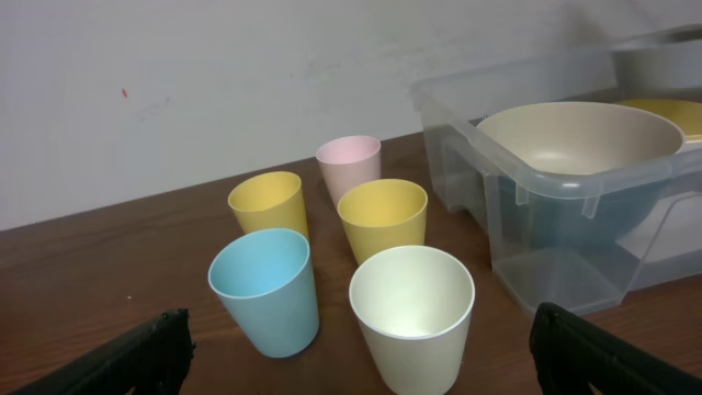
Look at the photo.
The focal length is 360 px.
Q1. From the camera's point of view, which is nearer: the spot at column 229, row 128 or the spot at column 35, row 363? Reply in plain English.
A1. The nearer to the camera, of the spot at column 229, row 128 and the spot at column 35, row 363, is the spot at column 35, row 363.

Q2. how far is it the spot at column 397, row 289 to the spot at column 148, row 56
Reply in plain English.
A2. The segment joining the spot at column 397, row 289 and the spot at column 148, row 56 has a length of 48.6 cm.

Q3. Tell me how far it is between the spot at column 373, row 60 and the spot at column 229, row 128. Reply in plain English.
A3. As the crow flies, the spot at column 373, row 60 to the spot at column 229, row 128 is 25.5 cm.

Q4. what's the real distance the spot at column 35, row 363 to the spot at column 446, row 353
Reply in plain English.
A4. The straight-line distance between the spot at column 35, row 363 and the spot at column 446, row 353 is 37.5 cm.

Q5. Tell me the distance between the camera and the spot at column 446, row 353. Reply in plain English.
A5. Along the camera's viewing axis, the spot at column 446, row 353 is 20.9 cm out.

